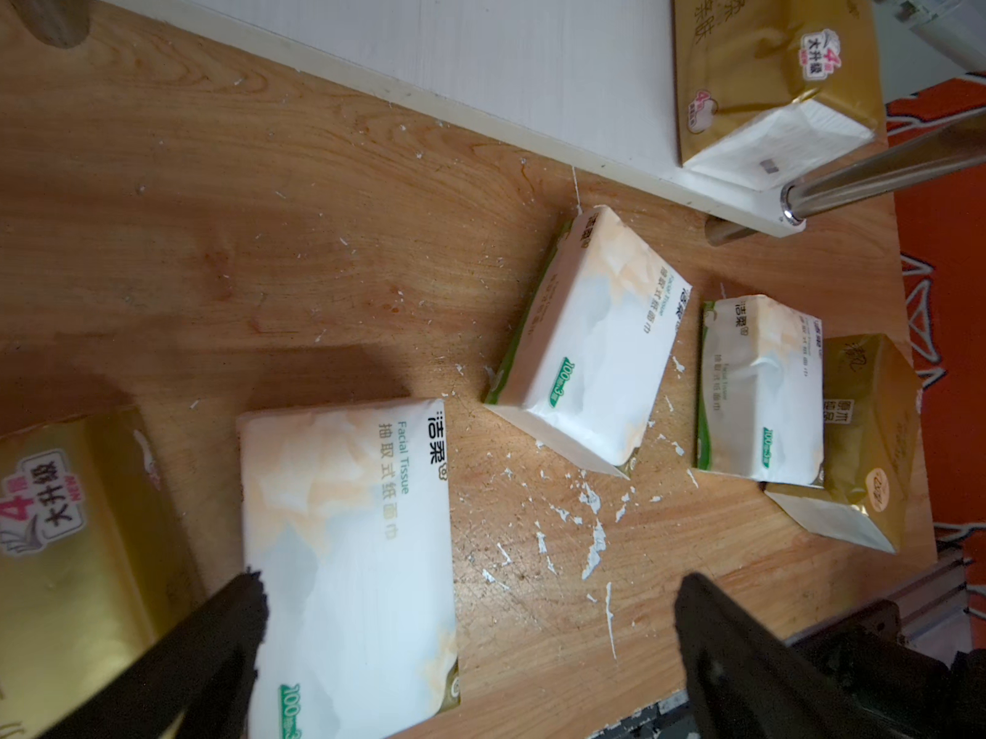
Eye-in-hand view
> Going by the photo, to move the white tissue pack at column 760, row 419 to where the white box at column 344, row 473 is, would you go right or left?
left
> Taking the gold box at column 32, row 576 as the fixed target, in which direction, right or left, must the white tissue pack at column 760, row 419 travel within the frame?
left
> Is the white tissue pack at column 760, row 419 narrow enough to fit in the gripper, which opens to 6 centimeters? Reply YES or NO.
NO
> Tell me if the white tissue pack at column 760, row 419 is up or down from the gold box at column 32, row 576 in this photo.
up
